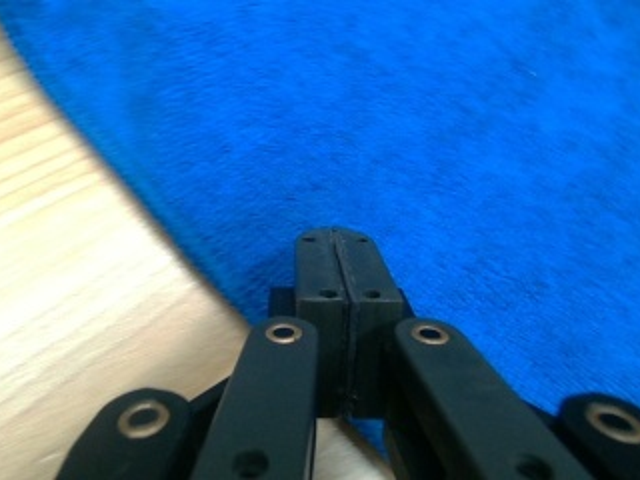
the depth at the point at (x=229, y=197)? No need to be exact. -> I'd estimate 14 cm.
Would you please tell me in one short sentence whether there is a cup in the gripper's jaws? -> No, there is no cup in the gripper's jaws.
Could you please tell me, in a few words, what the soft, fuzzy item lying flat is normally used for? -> Wiping or drying things
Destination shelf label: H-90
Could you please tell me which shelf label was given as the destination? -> H-90
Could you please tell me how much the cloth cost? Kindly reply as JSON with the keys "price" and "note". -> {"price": null, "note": "The price can't be told from the photo."}
